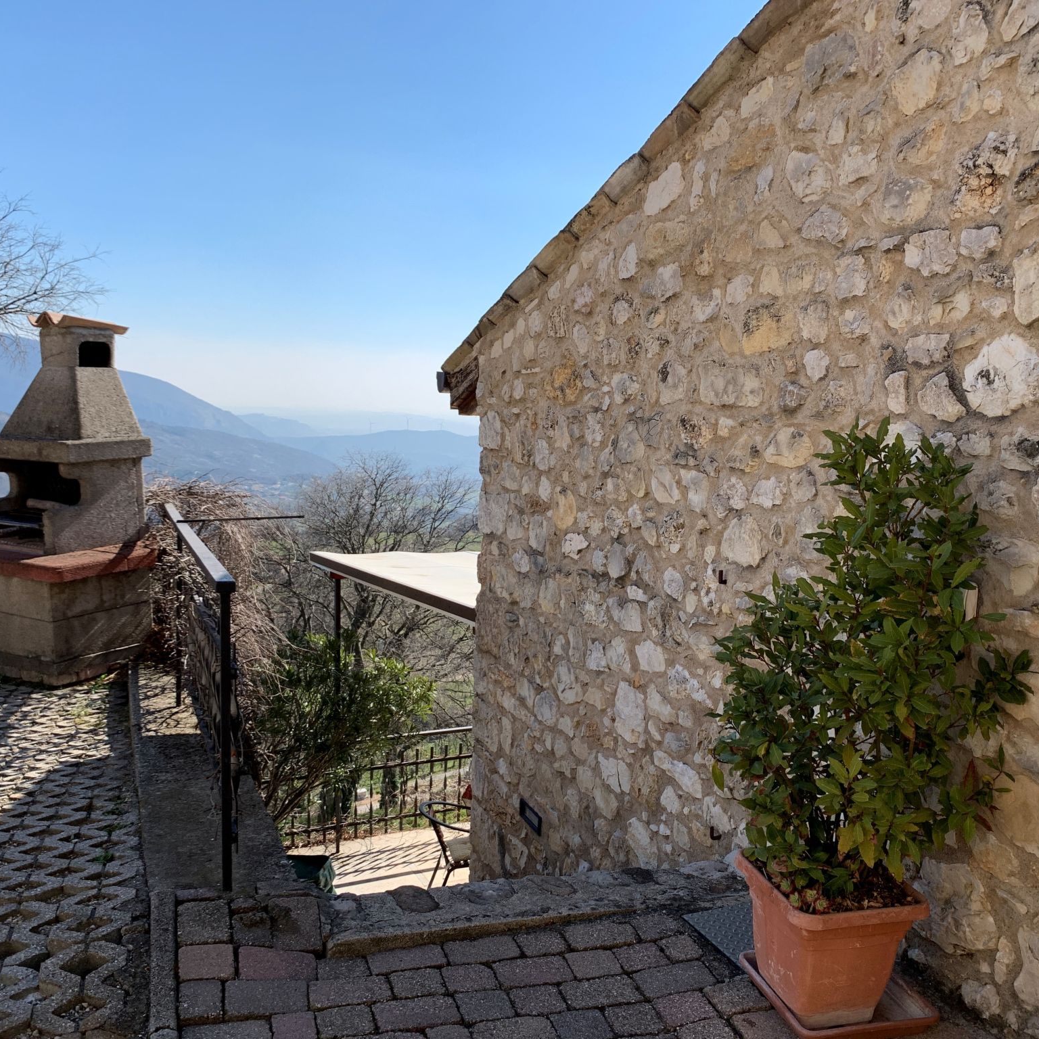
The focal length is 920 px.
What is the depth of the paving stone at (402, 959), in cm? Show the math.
Opposite edges: (368, 965), (444, 954)
Actual span ≈ 22.2 cm
Span in the image = √((444 - 368)² + (965 - 954)²) = 77 px
Distance = focal length · actual span / span in the image = 920 · 22.2 / 77 = 265.2 cm
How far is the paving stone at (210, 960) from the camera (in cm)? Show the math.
Opposite edges: (178, 963), (234, 961)
Actual span ≈ 15.6 cm
Span in the image = √((234 - 178)² + (963 - 961)²) = 56 px
Distance = focal length · actual span / span in the image = 920 · 15.6 / 56 = 256.3 cm
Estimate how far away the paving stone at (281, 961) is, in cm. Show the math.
Opposite edges: (238, 962), (316, 963)
Actual span ≈ 21.7 cm
Span in the image = √((316 - 238)² + (963 - 962)²) = 78 px
Distance = focal length · actual span / span in the image = 920 · 21.7 / 78 = 255.9 cm
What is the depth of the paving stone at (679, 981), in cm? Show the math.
Opposite edges: (638, 986), (710, 972)
Actual span ≈ 20.2 cm
Span in the image = √((710 - 638)² + (986 - 972)²) = 73 px
Distance = focal length · actual span / span in the image = 920 · 20.2 / 73 = 254.6 cm
